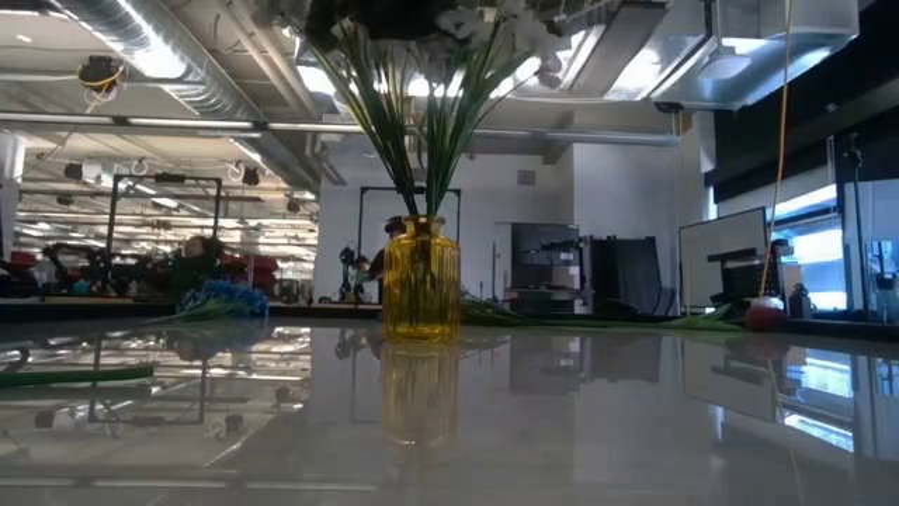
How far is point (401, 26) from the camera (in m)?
0.343
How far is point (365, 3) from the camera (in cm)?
33.1
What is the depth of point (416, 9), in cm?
31.7
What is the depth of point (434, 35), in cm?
36.1
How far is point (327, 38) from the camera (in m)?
0.359
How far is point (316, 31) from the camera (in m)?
0.361
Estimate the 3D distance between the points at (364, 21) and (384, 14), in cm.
1.9
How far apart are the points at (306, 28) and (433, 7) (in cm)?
11.8
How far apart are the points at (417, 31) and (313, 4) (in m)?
0.091
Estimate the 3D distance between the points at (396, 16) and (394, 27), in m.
0.010
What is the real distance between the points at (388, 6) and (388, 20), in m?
0.010
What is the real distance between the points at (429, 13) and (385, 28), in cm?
4.0
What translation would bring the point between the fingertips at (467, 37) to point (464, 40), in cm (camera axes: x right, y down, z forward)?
-0.3, 0.6, -0.8
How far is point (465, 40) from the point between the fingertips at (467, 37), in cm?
1.1
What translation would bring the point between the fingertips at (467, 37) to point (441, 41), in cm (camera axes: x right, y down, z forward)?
-2.1, 0.9, -1.2
